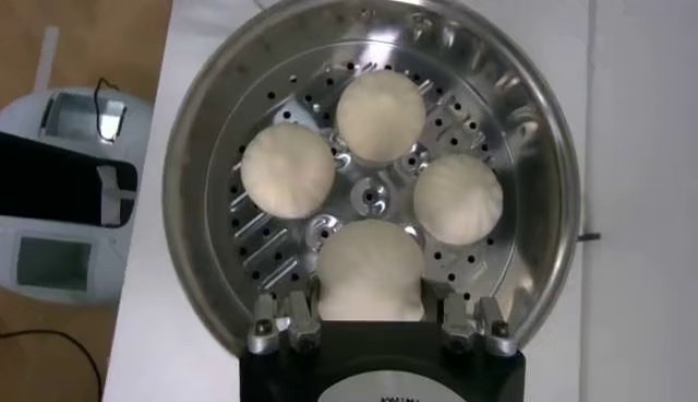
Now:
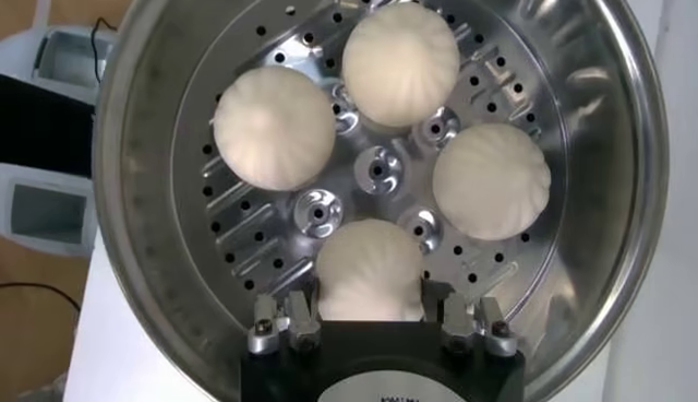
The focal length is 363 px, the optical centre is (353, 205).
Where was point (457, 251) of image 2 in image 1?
[437, 257]
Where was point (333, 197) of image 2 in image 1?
[335, 220]
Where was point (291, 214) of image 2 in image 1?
[303, 237]
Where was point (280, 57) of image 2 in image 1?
[287, 114]
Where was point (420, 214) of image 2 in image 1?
[406, 229]
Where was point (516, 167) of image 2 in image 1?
[475, 187]
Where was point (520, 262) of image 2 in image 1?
[488, 262]
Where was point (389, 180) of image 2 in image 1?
[379, 204]
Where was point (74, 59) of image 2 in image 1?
[76, 116]
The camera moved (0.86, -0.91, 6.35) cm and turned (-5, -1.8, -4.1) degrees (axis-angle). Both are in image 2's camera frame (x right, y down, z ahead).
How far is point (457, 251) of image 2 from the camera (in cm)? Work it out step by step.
Same point in image 1: (437, 257)
Lens distortion: small
Corrected for the turn = (437, 257) rotated by (5, 1.8, 4.1) degrees = (445, 232)
Disparity in y = 232 − 251 = -19 px
Pixels from centre = 232 − 205 = 27 px
Depth = (focal length × move down − pixels from centre × move ahead) / disparity = (363 × (-0.91) − 27 × 6.35) / (-19) = (-330.33 − 171.45) / (-19) = -501.78 / (-19) = 26.4 cm
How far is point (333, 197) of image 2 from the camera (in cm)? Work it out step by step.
Same point in image 1: (335, 220)
Lens distortion: small
Corrected for the turn = (335, 220) rotated by (5, 1.8, 4.1) degrees = (347, 187)
Disparity in x = 347 − 333 = 14 px
Pixels from centre = 347 − 353 = -6 px
Depth = (focal length × move right − pixels from centre × move ahead) / disparity = (363 × 0.86 − (-6) × 6.35) / 14 = (312.18 − (-38.1)) / 14 = 350.28 / 14 = 25.0 cm
